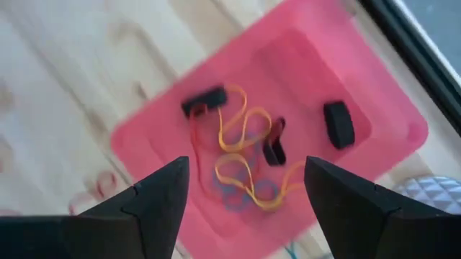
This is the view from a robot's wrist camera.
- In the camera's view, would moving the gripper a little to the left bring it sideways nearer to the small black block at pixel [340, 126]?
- no
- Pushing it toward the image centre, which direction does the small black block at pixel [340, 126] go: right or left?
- left
